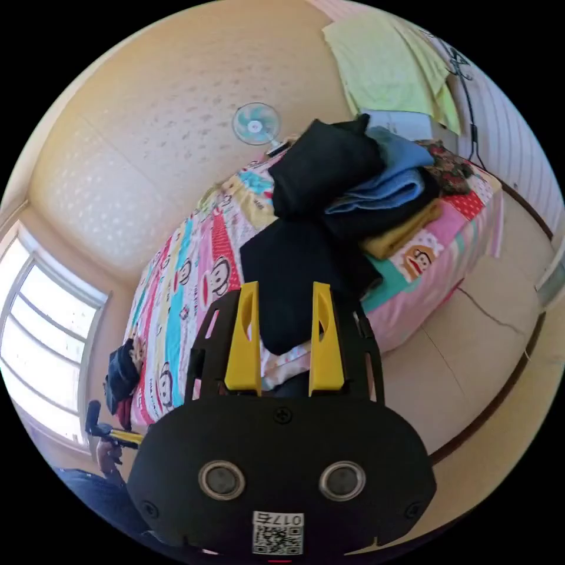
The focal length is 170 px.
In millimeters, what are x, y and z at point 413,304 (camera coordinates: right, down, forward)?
(226, 26, 231)

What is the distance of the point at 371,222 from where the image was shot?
245 mm

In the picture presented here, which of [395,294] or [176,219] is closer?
[395,294]

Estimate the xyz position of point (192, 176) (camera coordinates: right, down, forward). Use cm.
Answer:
(-76.5, -97.5, 113.2)

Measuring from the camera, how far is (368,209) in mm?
246

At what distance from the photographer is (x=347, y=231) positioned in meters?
0.26

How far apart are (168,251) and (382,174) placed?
59.51 inches

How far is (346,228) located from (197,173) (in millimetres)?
1497

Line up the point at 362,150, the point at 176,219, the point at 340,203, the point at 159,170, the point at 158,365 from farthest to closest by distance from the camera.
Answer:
1. the point at 176,219
2. the point at 159,170
3. the point at 158,365
4. the point at 340,203
5. the point at 362,150

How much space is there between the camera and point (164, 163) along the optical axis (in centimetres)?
96.5

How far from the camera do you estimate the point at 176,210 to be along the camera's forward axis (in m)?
1.30

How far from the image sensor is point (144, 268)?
1.58 m

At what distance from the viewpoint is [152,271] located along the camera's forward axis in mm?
1253

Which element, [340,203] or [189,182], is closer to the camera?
[340,203]

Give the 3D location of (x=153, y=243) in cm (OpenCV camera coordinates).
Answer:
(-135.8, -48.2, 143.0)

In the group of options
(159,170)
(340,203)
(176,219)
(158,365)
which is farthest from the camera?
(176,219)

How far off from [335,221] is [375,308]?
164 millimetres

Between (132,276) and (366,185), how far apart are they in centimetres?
240.4

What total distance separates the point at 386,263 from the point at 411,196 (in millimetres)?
125

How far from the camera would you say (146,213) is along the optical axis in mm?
1192

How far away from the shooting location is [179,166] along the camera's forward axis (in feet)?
3.38

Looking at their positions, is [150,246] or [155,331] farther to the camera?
[150,246]

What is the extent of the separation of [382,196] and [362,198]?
0.03m
